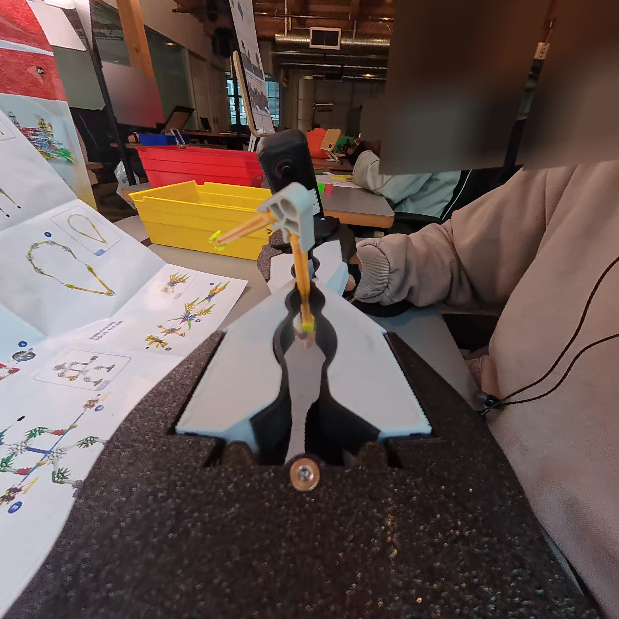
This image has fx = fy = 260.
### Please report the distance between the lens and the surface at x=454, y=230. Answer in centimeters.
Somewhere near 38.4 centimeters.

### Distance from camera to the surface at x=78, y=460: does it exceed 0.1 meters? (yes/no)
yes

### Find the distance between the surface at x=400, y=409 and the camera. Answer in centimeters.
6.9 centimeters from the camera.

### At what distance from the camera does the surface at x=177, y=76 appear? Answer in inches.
The depth is 193.8 inches.

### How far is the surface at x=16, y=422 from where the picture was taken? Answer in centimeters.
I'd estimate 22.5 centimeters.

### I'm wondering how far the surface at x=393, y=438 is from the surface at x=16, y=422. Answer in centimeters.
approx 32.5 centimeters

